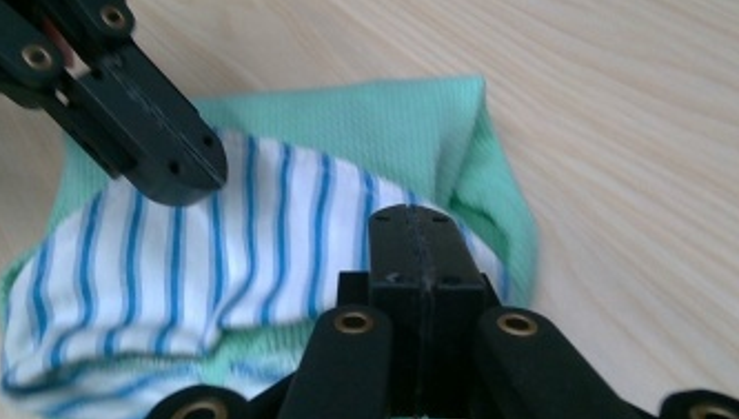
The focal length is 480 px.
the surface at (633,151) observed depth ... 19.0cm
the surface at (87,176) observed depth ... 18.8cm
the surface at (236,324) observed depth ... 14.0cm
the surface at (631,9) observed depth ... 23.1cm
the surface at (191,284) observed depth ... 14.6cm
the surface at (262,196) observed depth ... 15.4cm
